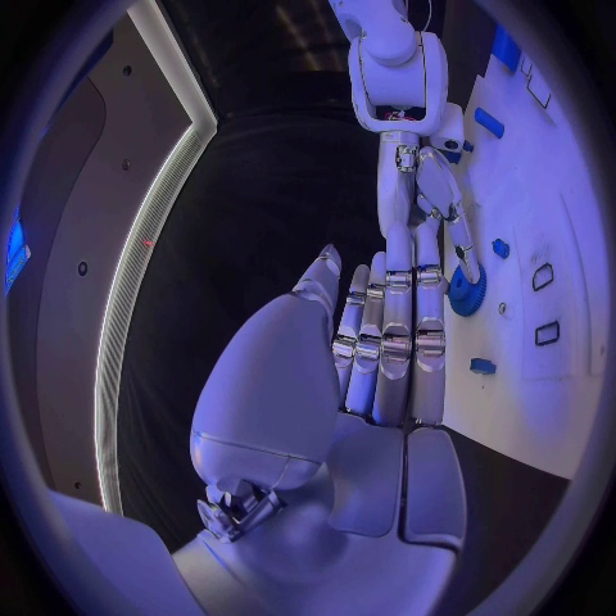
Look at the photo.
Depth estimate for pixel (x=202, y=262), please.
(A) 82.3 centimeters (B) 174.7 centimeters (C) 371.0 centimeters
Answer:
A
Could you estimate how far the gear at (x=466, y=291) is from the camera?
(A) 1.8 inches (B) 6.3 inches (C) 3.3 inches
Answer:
B
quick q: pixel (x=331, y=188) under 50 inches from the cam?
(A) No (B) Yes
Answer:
B
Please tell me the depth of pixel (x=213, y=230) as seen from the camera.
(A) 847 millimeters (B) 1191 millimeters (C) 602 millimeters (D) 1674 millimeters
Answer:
A
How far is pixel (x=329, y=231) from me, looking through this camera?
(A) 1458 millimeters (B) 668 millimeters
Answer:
B
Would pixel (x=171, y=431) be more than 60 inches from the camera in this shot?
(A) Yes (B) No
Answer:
B
